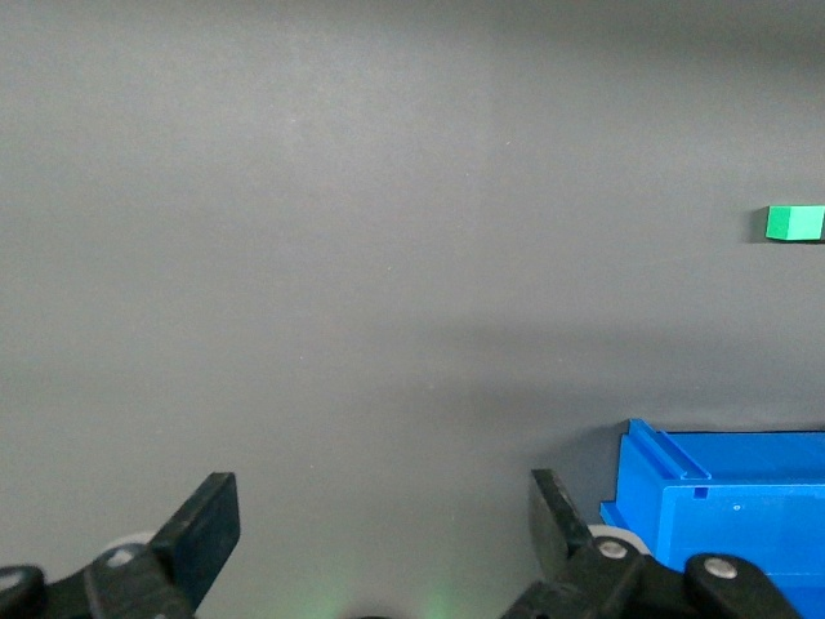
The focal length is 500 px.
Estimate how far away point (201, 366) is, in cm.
60.1
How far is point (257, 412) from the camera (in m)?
0.61
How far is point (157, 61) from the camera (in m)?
0.53
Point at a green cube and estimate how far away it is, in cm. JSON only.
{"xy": [789, 222], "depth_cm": 53.2}
